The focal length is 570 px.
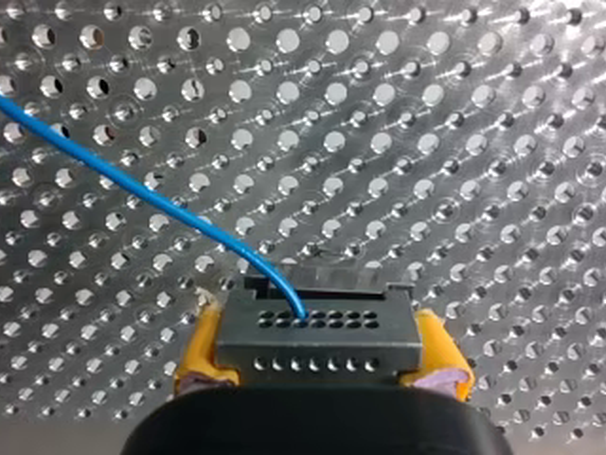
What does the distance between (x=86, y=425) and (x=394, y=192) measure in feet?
0.639

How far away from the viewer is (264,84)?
0.756 feet

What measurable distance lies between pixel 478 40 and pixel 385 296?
0.146 meters

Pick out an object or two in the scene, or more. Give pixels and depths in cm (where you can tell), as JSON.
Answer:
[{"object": "blue cable", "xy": [95, 165]}, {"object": "dark grey connector", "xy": [319, 328], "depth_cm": 10.4}]

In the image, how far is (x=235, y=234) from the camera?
253mm

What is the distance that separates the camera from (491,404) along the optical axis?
0.274 meters

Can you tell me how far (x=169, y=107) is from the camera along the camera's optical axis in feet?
0.774

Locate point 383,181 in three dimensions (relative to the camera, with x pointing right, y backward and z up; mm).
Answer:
(34, -243, 20)

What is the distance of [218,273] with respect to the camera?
25.9cm

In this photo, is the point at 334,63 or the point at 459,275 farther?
the point at 459,275

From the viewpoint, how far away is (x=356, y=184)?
24.2 cm

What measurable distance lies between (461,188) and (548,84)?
5.2 centimetres

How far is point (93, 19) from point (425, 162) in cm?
14.3

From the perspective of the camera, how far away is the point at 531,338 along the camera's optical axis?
0.857 ft

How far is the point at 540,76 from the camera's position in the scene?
223 mm

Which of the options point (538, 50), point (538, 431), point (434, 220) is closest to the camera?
point (538, 50)

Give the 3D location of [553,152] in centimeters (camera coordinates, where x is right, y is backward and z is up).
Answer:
(10.2, -23.3, 3.0)

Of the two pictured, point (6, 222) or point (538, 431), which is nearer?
point (6, 222)
